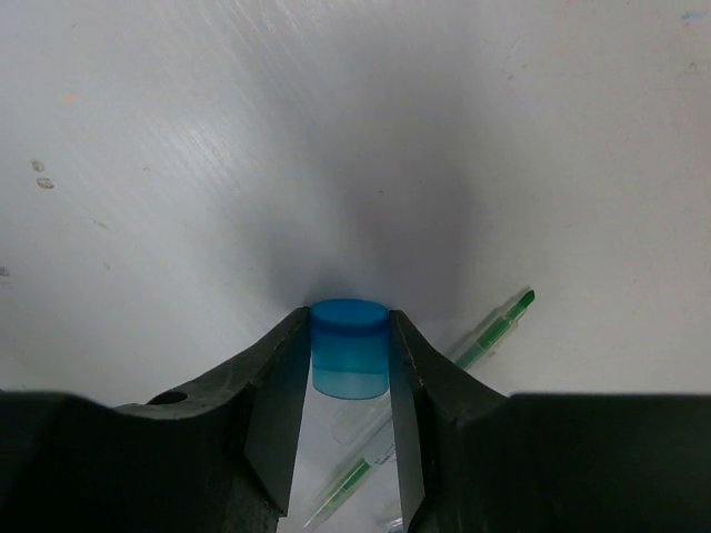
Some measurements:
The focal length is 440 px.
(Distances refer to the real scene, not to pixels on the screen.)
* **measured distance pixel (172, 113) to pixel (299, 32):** 4.2cm.
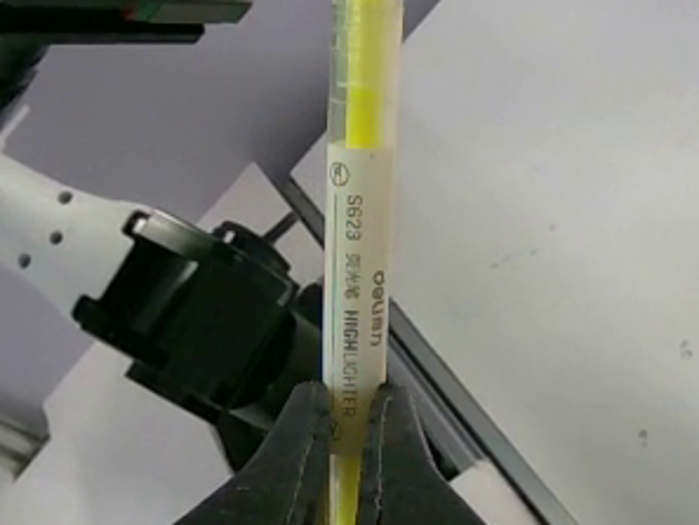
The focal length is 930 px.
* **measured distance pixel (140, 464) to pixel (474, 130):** 31.6cm.
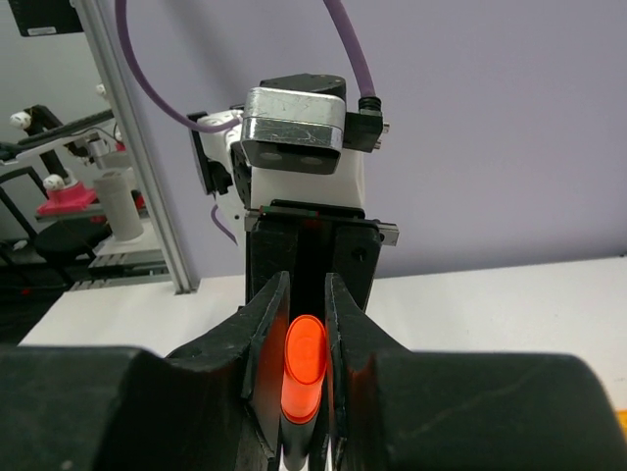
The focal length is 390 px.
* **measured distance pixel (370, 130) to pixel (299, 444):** 14.1cm.
